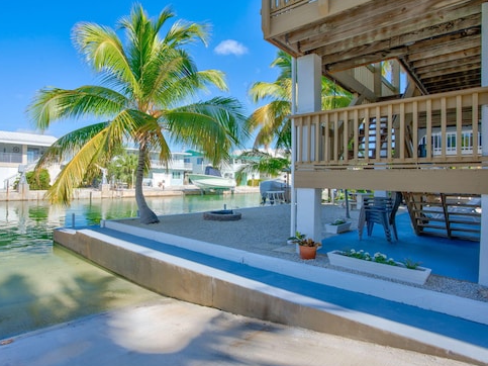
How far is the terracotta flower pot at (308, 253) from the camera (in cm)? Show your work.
Opposite edges: (298, 252), (316, 252)
Actual span ≈ 27.6 cm
Span in the image = 316 - 298 = 18 px
Focal length ≈ 320 px
Depth = focal length * actual span / span in the image = 320 * 27.6 / 18 = 490.7 cm
